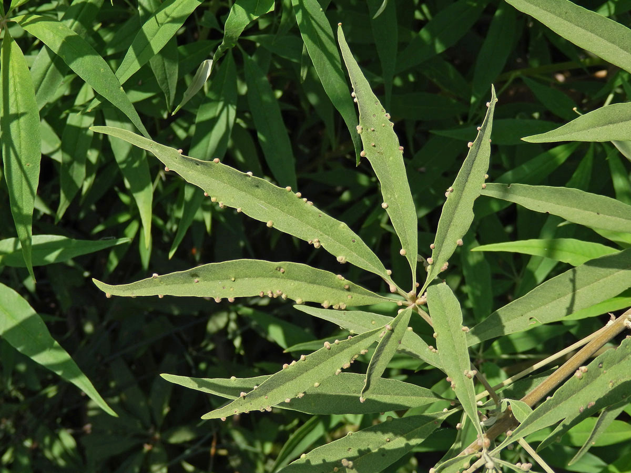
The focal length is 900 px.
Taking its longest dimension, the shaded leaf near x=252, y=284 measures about 7.2 centimetres.
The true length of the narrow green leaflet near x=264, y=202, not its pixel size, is 8.3 centimetres.
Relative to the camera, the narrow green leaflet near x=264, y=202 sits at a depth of 22.0 centimetres.
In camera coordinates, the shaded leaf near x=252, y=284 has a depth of 21.8 centimetres.
